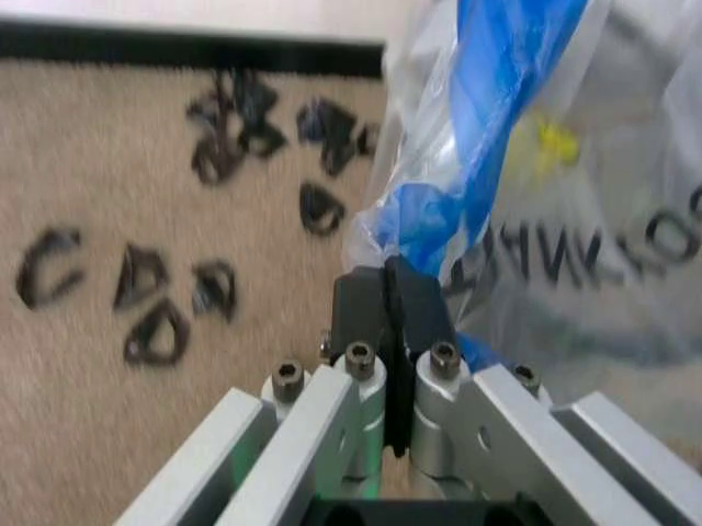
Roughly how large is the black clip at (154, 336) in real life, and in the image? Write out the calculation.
Physical size ≈ 5.5 cm
Edge pixels: (139, 321), (177, 359)
Size in pixels = sqrt((177 - 139)^2 + (359 - 321)^2) = 54 px
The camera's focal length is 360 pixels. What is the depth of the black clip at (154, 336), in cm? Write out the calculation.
Distance from the camera = focal length * physical size / size in pixels = 360 * 5.5 / 54 = 36.7 cm
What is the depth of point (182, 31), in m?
0.489
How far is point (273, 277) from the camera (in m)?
0.432
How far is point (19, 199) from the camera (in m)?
0.422
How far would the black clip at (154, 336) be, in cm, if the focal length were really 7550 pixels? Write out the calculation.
Distance from the camera = focal length * physical size / size in pixels = 7550 * 5.5 / 54 = 769.0 cm
